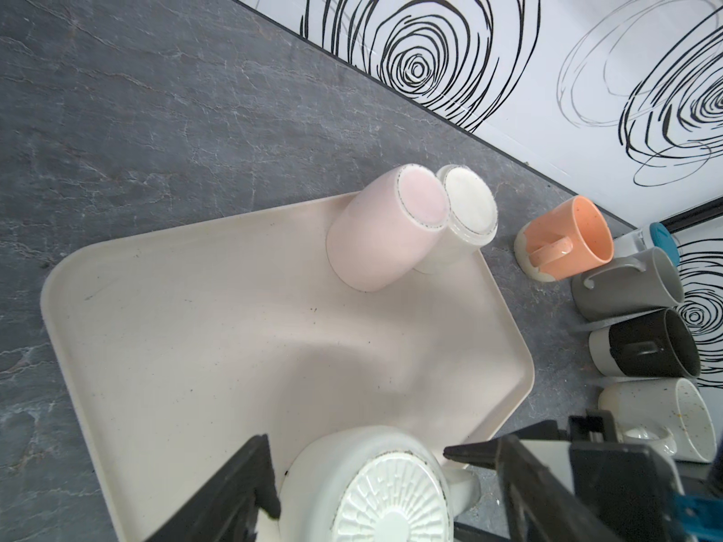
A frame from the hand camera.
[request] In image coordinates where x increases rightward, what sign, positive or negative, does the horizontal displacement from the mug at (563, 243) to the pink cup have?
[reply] negative
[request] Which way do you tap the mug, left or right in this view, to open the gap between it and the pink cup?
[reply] right
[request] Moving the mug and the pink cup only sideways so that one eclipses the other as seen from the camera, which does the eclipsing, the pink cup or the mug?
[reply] the pink cup
